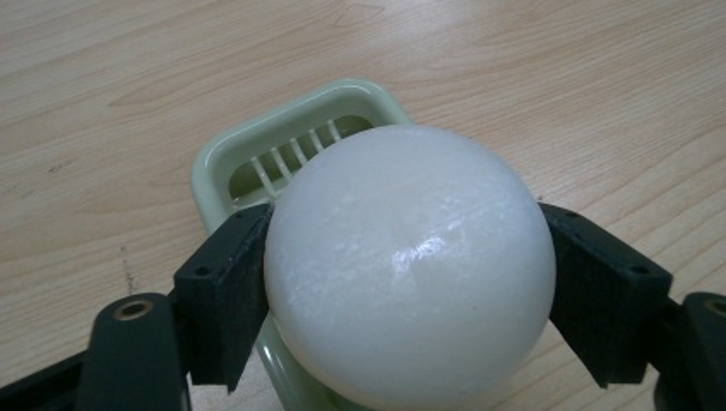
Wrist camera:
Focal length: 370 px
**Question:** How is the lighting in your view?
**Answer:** Somewhat dim, with a soft highlight

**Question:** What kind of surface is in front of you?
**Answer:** It is a light-coloured surface with a wood-grain pattern.

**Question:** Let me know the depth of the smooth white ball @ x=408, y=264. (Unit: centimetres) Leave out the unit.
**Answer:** 6.7

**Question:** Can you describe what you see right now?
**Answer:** My dark gripper fingers are on either side of a smooth, rounded white object with a slightly mottled, shiny surface. Behind and below it is a pale green dish with slots, resting on a light wood-grain surface.

